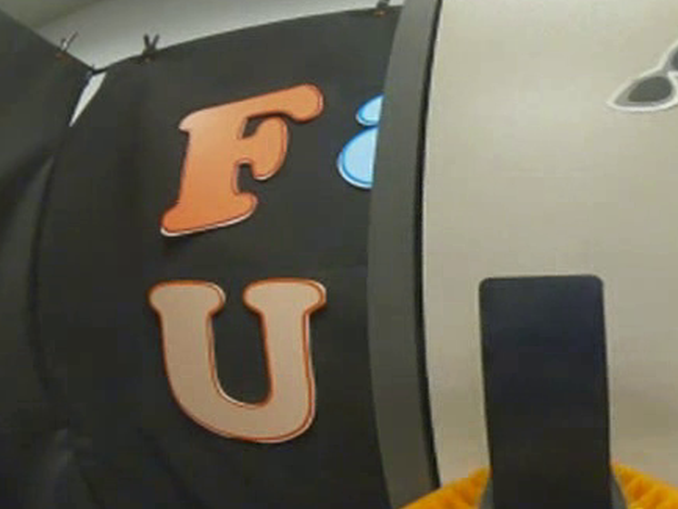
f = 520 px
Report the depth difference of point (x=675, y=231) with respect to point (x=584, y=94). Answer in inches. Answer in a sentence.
My estimate is -1.0 in.
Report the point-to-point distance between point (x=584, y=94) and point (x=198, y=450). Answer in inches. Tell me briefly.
Somewhere around 33.9 in.
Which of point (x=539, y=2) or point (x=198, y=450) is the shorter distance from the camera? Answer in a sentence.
It looks like point (x=539, y=2) is nearer.
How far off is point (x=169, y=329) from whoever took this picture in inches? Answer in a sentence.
I'd estimate 33.0 in.
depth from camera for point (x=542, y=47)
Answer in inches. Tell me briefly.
7.3 in from the camera.
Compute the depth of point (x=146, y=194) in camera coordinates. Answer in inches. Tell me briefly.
Approximately 35.1 in.
